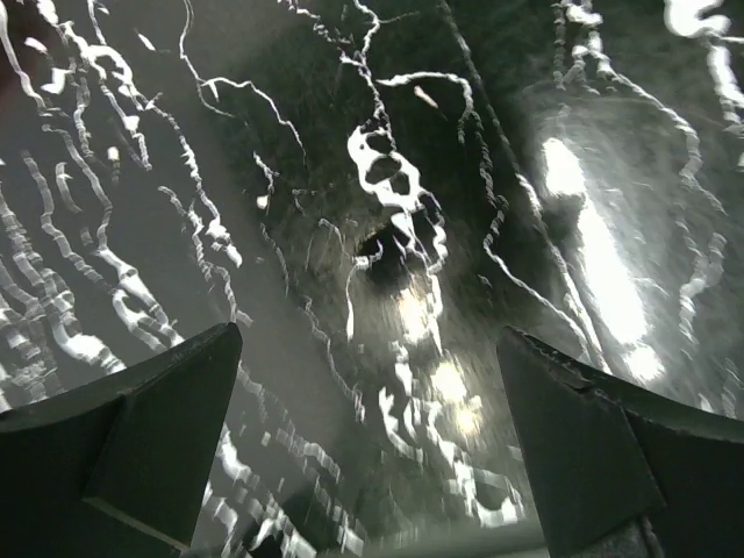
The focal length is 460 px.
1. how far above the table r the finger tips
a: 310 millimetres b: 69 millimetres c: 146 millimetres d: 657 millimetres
b
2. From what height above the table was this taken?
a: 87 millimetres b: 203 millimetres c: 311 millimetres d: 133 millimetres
b
